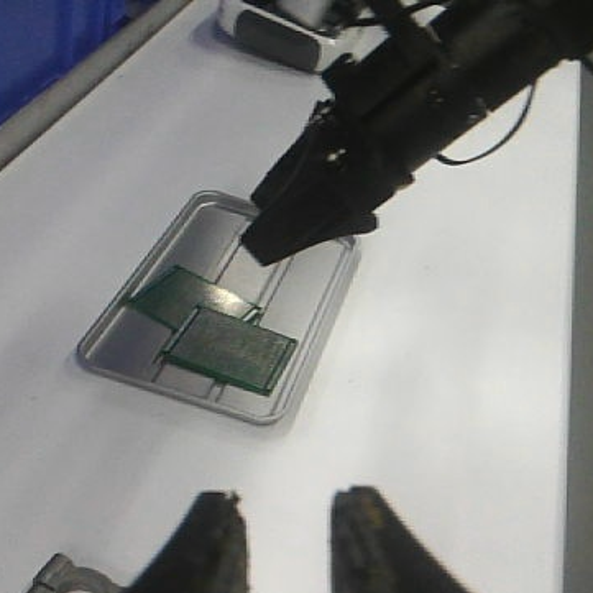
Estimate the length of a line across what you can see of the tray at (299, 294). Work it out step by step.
True size ≈ 15.0 cm
Opposite edges: (134, 274), (323, 339)
Apparent size = √((323 − 134)² + (339 − 274)²) = 200 px
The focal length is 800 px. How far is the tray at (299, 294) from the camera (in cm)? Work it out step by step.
Depth = focal length × true size / apparent size = 800 × 15.0 / 200 = 60.0 cm
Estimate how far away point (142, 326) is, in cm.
56.9
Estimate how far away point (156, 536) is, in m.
0.45
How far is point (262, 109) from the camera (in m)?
0.84
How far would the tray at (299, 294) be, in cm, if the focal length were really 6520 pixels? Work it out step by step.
Depth = focal length × true size / apparent size = 6520 × 15.0 / 200 = 489.0 cm
